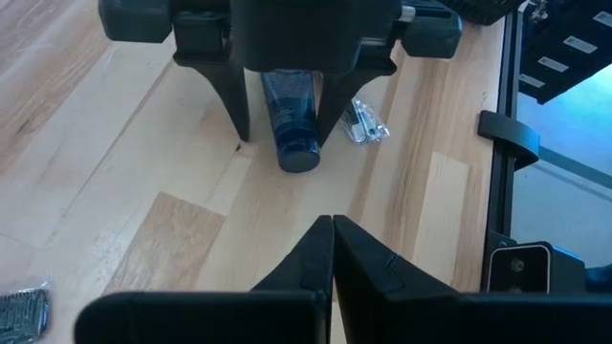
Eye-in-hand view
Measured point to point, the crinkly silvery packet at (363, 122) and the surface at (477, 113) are eleven centimetres apart.
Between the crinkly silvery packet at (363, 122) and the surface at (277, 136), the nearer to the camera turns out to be the surface at (277, 136).
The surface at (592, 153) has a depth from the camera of one hundred forty-five centimetres.
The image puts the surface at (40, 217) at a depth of eighteen centimetres.
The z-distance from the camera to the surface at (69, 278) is seventeen centimetres.
